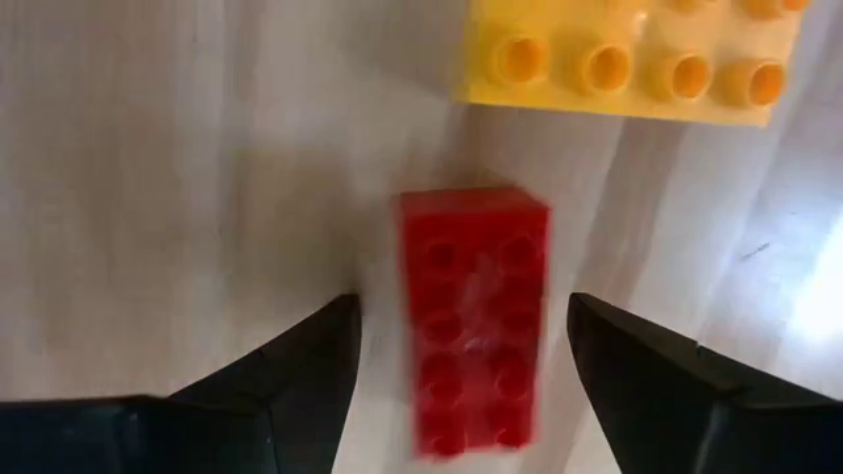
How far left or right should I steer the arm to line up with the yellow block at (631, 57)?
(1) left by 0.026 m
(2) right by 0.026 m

2

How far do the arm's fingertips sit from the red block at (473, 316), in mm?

15 mm

